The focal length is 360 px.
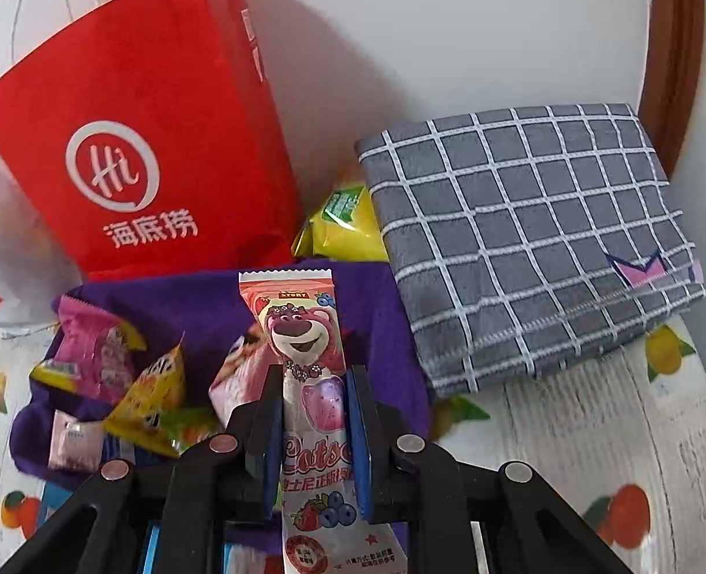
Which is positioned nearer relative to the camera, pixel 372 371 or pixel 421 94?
pixel 372 371

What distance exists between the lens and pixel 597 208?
0.28 meters

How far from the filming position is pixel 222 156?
0.22m

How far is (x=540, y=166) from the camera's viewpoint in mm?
285

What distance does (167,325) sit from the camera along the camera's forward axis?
0.972 ft

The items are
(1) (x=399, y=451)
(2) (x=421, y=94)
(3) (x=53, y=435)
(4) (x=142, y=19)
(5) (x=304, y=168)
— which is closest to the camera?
(1) (x=399, y=451)

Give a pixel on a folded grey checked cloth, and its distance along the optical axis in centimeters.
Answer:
(529,239), 26.8 centimeters

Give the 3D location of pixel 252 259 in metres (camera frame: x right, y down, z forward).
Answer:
(-0.085, -0.024, 0.295)

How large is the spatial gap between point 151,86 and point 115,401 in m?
0.24

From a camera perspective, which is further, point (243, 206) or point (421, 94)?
point (421, 94)

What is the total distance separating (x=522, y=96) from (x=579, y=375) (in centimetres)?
27.7

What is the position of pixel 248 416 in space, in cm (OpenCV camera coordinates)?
(-2.8, 3.5, 8.9)

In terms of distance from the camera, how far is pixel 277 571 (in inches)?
6.59

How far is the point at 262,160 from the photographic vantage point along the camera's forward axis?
0.24 metres

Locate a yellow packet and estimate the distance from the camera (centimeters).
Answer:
[345, 228], 29.5 centimeters

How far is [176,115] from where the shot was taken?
0.19 meters

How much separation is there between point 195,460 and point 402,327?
0.619 ft

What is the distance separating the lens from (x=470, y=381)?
21.7 cm

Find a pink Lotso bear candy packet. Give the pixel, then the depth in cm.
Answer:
[310,412], 10.3 cm

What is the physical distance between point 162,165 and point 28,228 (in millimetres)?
207
